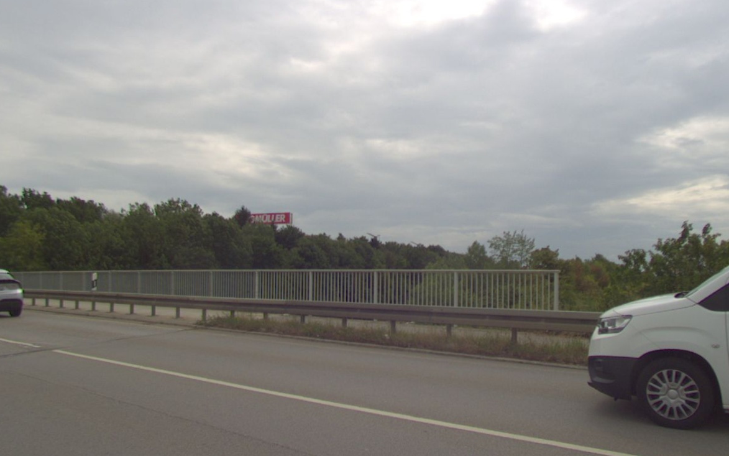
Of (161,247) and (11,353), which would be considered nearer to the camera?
(11,353)

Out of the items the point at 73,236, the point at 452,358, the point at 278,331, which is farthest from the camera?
the point at 73,236

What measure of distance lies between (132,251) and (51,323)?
57.5 metres

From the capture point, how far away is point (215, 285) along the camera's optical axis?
68.4 feet

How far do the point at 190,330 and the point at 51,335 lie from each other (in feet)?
9.62

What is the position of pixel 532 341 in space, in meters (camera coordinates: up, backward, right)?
(-1.83, -10.15, 2.79)

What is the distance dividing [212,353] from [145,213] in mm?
72736

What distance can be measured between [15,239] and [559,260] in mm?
50613

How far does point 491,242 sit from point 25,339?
35978mm

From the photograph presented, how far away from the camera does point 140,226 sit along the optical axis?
74405mm

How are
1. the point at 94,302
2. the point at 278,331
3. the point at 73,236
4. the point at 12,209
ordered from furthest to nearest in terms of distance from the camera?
the point at 12,209 → the point at 73,236 → the point at 94,302 → the point at 278,331

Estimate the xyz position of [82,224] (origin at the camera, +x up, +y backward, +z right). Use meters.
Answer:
(0.36, -66.27, -29.80)

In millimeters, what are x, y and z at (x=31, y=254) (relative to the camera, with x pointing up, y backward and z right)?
(-2542, -61319, -32593)

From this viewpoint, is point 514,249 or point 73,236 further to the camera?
point 73,236

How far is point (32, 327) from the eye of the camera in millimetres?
15518

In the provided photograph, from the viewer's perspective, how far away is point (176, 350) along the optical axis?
11.1m

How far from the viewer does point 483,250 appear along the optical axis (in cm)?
4416

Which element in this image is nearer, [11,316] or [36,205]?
[11,316]

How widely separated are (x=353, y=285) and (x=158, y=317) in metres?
5.55

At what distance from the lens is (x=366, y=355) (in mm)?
10309

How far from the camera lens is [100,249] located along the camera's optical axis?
6796 centimetres

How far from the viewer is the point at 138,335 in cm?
1357

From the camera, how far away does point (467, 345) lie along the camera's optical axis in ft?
34.1
